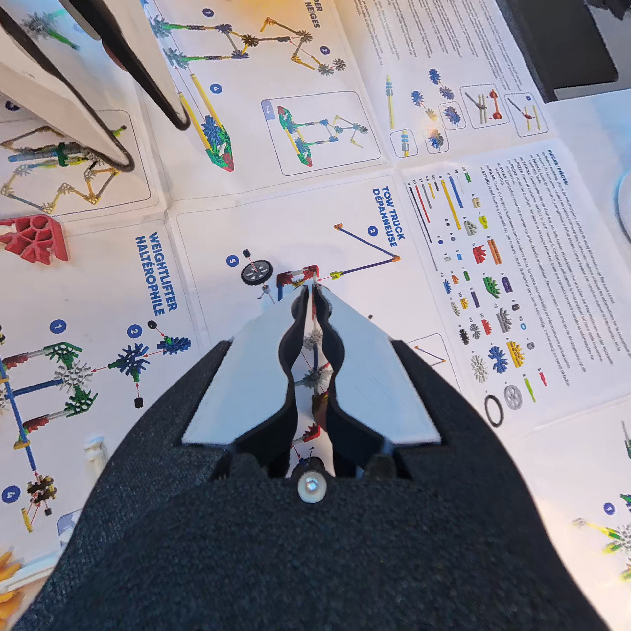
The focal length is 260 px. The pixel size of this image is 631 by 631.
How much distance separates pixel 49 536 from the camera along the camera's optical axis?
0.116 m

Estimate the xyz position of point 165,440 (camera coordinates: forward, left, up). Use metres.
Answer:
(0.063, 0.036, -0.030)

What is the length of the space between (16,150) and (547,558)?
0.248 m

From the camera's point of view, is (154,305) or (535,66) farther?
(535,66)

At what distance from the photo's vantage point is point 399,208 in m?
0.174

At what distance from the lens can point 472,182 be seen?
188mm

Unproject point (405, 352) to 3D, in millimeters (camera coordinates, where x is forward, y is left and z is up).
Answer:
(91, -31, -13)

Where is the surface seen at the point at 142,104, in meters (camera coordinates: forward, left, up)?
(0.152, 0.099, 0.121)

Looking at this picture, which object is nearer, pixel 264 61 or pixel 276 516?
pixel 276 516

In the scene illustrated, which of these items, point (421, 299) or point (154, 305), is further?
point (421, 299)

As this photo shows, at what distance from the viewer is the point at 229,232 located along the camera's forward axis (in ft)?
0.496

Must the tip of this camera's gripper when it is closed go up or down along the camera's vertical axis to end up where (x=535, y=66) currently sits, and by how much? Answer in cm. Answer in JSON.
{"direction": "up", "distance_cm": 19.2}

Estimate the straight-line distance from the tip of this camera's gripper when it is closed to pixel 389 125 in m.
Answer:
0.130

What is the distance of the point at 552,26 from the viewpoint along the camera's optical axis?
0.757ft

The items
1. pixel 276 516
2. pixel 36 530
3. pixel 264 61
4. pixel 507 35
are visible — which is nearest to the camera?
pixel 276 516

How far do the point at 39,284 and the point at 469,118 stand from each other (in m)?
0.289

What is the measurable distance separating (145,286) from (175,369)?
46 millimetres

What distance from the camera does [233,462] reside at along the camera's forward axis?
0.059m

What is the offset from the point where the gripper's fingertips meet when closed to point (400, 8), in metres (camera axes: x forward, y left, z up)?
(0.045, -0.063, 0.215)

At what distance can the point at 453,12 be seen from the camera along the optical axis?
0.208 metres

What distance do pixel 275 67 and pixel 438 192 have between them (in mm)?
135

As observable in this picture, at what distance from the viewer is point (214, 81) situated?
16.2 cm

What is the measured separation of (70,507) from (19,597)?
0.115 ft

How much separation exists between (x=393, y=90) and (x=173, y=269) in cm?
19.3

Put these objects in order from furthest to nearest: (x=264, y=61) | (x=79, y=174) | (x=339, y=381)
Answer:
(x=264, y=61) > (x=79, y=174) > (x=339, y=381)

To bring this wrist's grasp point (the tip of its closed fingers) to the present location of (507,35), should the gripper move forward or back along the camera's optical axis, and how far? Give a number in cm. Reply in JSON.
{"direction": "forward", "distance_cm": 6.4}

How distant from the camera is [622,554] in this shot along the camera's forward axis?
0.519ft
